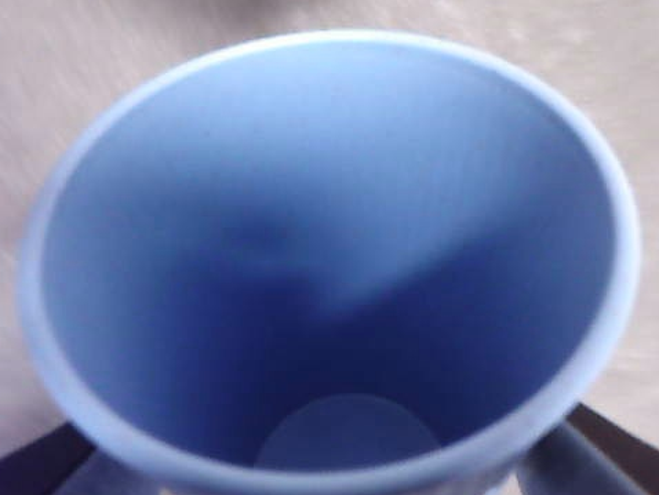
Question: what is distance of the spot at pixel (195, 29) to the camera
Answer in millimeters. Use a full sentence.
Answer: Along the camera's viewing axis, the spot at pixel (195, 29) is 179 millimeters out.

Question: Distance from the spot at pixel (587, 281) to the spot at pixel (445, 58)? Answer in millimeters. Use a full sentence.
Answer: The distance separating the spot at pixel (445, 58) and the spot at pixel (587, 281) is roughly 42 millimeters.

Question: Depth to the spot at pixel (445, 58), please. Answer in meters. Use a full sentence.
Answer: In camera coordinates, the spot at pixel (445, 58) has a depth of 0.099 meters.

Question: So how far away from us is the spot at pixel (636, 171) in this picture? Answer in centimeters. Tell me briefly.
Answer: The depth of the spot at pixel (636, 171) is 30.7 centimeters.

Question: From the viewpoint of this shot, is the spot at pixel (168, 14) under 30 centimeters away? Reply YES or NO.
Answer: YES.

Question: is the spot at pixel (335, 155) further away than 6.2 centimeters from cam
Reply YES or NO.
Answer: YES.

